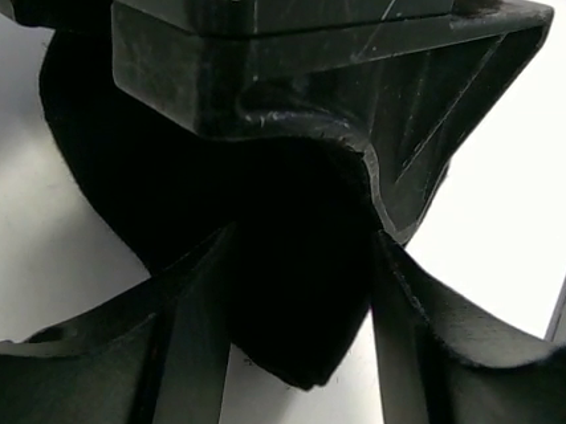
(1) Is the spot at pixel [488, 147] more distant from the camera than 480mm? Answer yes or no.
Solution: No.
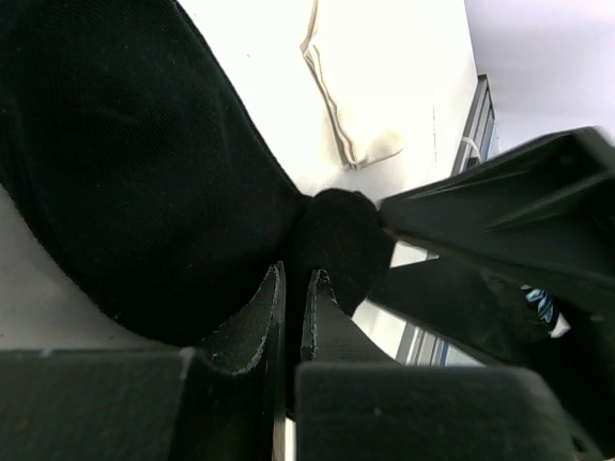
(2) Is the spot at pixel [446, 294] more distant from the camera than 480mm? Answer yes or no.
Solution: No.
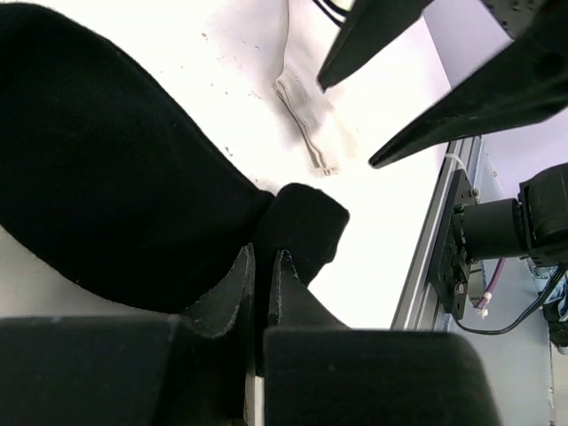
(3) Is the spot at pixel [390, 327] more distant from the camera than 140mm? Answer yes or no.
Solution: Yes.
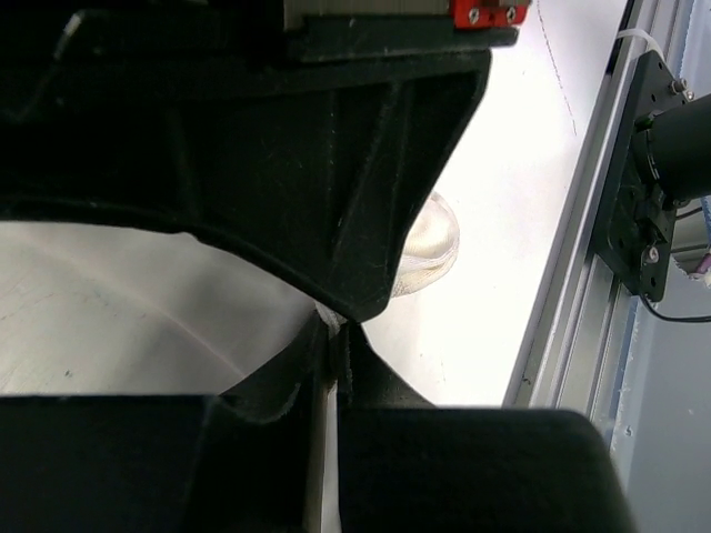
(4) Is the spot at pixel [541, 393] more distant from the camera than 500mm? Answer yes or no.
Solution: No.
